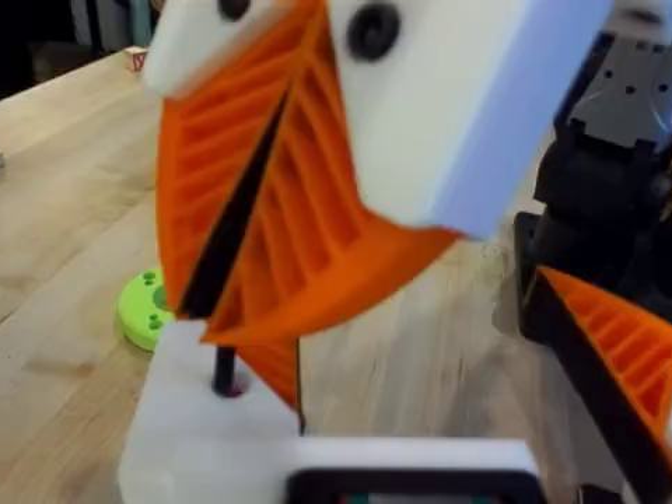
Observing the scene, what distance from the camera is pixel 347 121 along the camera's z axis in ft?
0.348

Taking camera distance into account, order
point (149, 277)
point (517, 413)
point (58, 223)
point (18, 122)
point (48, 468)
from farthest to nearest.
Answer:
point (18, 122) → point (58, 223) → point (149, 277) → point (517, 413) → point (48, 468)

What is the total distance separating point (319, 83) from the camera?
4.65 inches

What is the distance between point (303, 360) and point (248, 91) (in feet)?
0.890

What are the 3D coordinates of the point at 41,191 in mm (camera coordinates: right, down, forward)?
(-310, -64, 516)

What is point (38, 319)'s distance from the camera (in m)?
0.372

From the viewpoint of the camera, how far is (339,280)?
0.114m

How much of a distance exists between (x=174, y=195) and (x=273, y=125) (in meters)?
0.038

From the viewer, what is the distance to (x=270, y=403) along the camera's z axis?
0.335ft

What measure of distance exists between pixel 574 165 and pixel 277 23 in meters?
0.349

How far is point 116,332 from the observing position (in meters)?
0.372

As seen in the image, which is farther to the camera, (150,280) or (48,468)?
(150,280)

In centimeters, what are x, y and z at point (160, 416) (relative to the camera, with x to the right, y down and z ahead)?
(-3.4, 3.2, 9.7)

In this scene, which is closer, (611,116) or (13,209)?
(611,116)

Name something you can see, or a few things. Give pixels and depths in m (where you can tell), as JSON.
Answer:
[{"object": "thin black pin", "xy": [228, 367]}, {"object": "white block", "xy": [189, 440], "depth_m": 0.091}]

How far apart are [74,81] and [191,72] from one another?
30.15 inches

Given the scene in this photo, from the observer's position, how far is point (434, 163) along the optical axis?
0.095 meters

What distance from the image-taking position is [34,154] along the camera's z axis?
575mm
